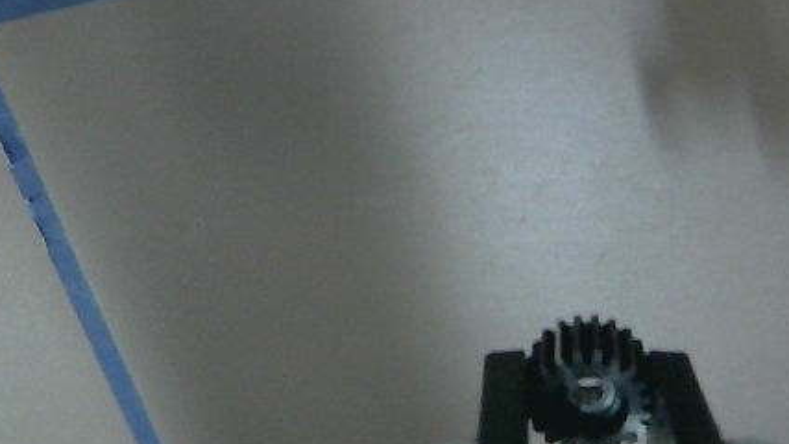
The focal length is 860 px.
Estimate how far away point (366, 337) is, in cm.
24.5
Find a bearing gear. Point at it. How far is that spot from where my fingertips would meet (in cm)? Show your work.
Where the fingertips would meet: pixel (586, 406), depth ≈ 16.0 cm
Bearing gear: pixel (586, 365), depth ≈ 14.2 cm
Forward = object depth - fingertip depth = 14.2 - 16.0 = -1.8 cm
Right of the fingertips ≈ -0.1 cm
Down from the fingertips ≈ -1.3 cm
Total distance = sqrt(forward^2 + right^2 + down^2) = sqrt((-1.8)^2 + (-0.1)^2 + (-1.3)^2) = 2.2 cm
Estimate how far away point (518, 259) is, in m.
0.224
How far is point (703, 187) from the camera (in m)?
0.204
